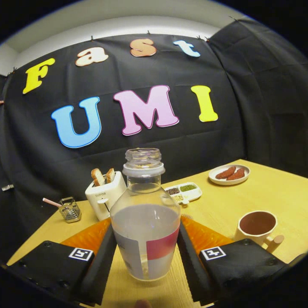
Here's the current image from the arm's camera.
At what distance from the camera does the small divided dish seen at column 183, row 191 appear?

The depth is 52.7 cm.

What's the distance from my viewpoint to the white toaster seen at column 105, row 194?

Around 39.5 cm.

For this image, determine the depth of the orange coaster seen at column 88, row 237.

Maybe 8.5 cm.

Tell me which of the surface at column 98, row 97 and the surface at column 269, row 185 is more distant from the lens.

The surface at column 98, row 97 is deeper.

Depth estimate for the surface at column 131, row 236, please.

Somewhere near 8.9 cm.

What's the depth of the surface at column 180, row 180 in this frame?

Looks like 71.7 cm.

